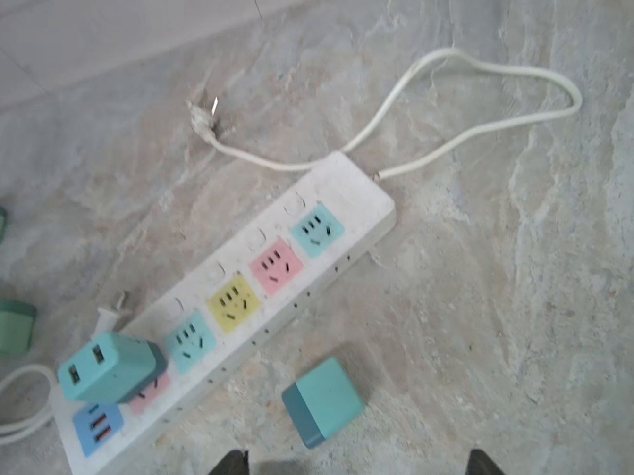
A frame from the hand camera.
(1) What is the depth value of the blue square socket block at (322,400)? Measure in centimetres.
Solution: 22.0 centimetres.
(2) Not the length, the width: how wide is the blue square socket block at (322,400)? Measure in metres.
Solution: 0.049 metres.
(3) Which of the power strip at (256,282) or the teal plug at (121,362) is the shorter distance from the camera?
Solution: The teal plug.
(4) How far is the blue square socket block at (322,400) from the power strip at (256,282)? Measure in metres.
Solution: 0.103 metres.
